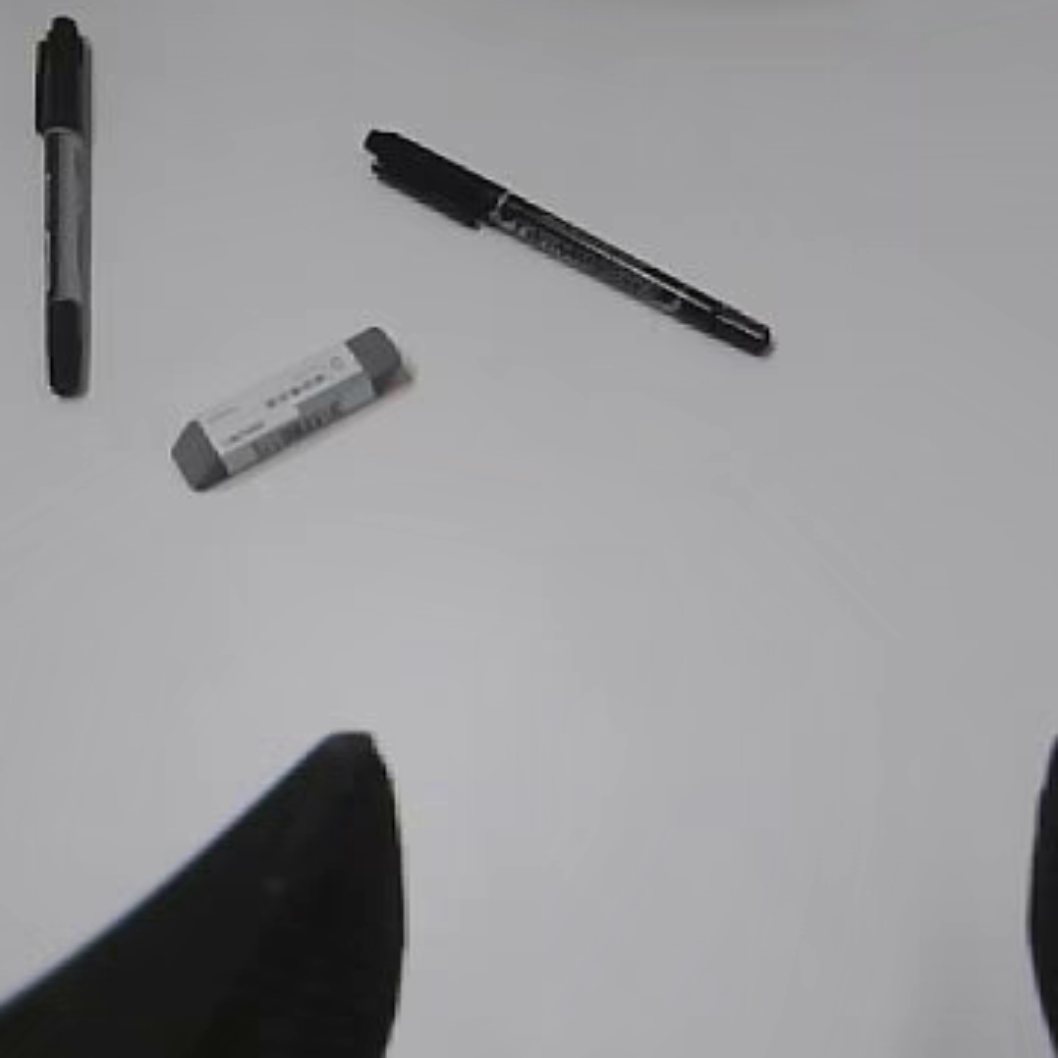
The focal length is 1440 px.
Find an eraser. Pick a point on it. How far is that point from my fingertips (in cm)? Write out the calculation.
Where the fingertips would meet: pixel (722, 840), depth ≈ 12.1 cm
Eraser: pixel (293, 408), depth ≈ 38.7 cm
Forward = object depth − fingertip depth = 38.7 − 12.1 = 26.6 cm
Right of the fingertips ≈ -11.7 cm
Down from the fingertips ≈ -6.0 cm
Total distance = √(forward² + right² + down²) = √(26.6² + (-11.7)² + (-6.0)²) = 29.7 cm
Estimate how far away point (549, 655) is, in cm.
36.4
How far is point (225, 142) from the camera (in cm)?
44.3
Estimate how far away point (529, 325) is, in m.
0.411
